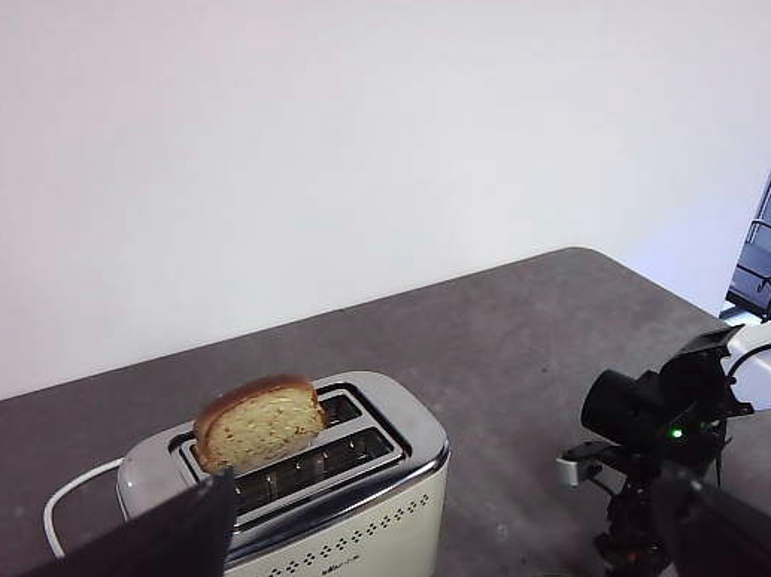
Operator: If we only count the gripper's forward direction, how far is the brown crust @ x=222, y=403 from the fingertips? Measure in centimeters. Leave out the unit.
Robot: 36.4
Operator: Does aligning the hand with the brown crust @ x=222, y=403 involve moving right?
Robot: no
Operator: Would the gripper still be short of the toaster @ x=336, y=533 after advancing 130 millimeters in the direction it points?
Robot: yes
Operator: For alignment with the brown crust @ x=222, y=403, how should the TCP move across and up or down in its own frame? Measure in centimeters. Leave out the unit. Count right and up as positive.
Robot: (-17.4, -15.0)
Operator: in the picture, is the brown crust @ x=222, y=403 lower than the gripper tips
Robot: no
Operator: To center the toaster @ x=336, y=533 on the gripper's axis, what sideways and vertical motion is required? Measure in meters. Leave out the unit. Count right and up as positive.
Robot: (-0.083, -0.232)
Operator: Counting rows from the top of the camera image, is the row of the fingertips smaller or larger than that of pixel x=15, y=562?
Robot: smaller
